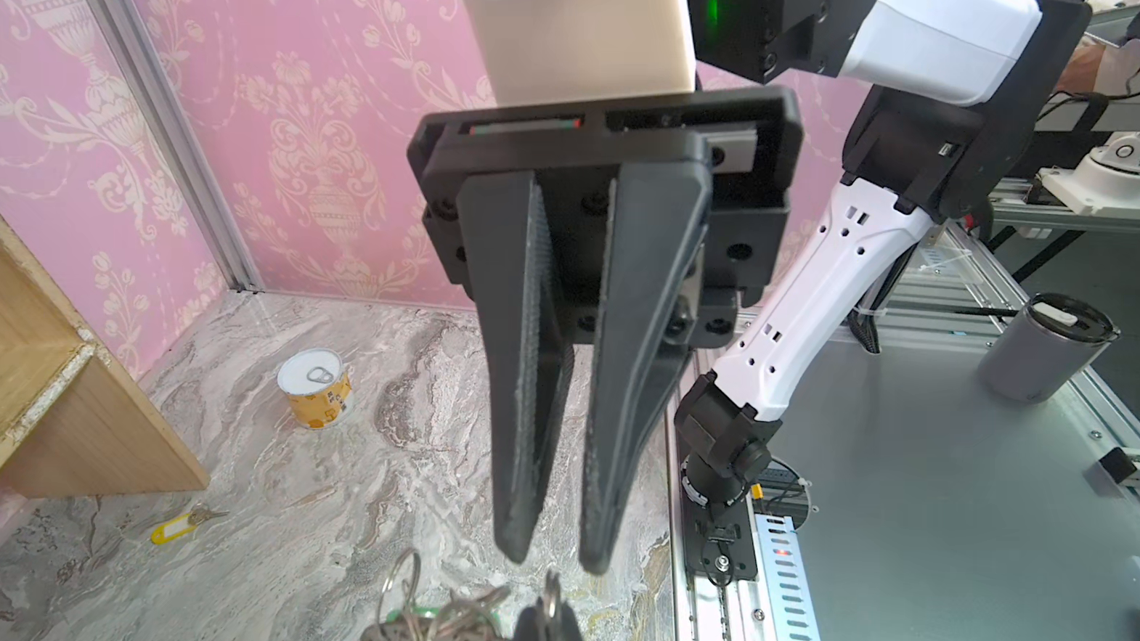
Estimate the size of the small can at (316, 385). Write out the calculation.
Physical size ≈ 9.2 cm
Edges: (299, 353), (336, 420)
Apparent size = √((336 − 299)² + (420 − 353)²) = 77 px
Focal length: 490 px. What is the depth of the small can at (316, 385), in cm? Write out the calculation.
Depth = focal length × physical size ÷ apparent size = 490 × 9.2 ÷ 77 = 58.5 cm
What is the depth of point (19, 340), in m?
0.41
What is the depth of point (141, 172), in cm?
67.4
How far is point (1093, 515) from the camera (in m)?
0.53
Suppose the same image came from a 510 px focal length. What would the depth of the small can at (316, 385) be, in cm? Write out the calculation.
Depth = focal length × physical size ÷ apparent size = 510 × 9.2 ÷ 77 = 60.9 cm
